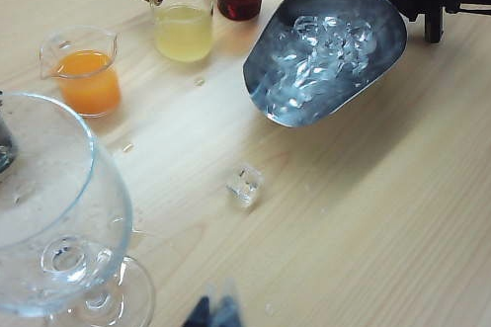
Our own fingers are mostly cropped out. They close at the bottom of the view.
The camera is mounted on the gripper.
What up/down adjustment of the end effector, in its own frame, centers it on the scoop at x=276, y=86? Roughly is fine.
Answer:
0.07 m down
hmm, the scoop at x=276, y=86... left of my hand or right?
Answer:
right
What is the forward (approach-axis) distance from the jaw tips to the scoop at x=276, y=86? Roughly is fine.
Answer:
0.28 m
